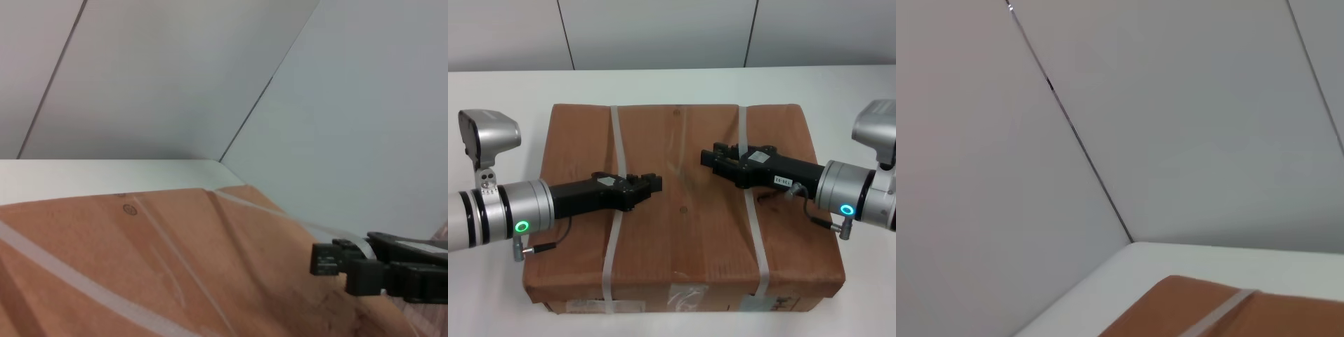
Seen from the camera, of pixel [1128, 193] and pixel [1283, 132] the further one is pixel [1128, 193].
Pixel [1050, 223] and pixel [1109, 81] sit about 0.21 meters from each other.
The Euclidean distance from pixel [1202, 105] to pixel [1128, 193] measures 0.21 meters.
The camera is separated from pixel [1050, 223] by 0.84 meters.
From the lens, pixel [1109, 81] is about 0.80 meters away.
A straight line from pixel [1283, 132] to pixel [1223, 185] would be 0.12 meters long.
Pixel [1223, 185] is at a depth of 0.77 meters.
